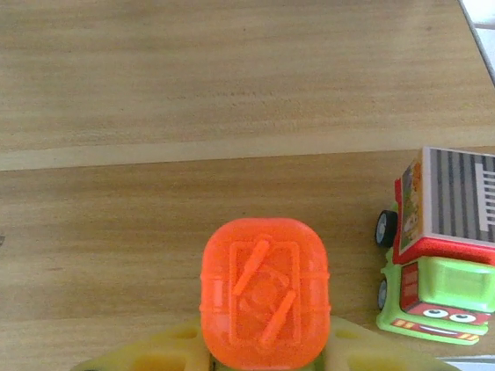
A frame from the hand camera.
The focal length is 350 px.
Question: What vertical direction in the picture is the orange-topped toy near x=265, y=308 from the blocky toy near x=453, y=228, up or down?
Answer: down

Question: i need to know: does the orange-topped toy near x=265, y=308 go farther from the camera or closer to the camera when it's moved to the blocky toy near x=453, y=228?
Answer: farther

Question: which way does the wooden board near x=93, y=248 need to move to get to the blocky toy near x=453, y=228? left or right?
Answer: right

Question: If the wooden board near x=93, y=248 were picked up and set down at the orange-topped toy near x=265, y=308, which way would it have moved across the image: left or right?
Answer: right

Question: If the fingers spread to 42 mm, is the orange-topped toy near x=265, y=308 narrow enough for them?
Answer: Yes.

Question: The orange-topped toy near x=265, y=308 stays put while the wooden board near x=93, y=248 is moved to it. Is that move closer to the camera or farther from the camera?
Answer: closer

